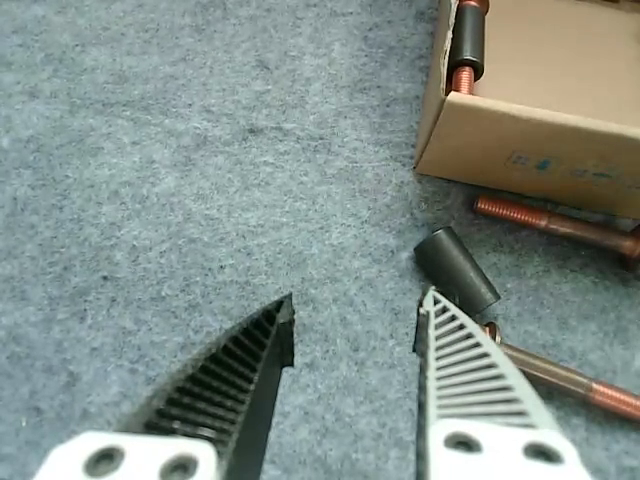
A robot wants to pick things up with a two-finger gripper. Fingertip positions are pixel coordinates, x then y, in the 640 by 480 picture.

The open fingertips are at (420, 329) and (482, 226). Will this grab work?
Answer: No

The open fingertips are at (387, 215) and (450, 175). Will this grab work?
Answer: No

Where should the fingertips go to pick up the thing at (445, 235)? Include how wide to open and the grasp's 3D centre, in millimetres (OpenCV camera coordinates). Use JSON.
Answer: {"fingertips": [[413, 298], [490, 254]], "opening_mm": 38, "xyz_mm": [53, 14, 181]}

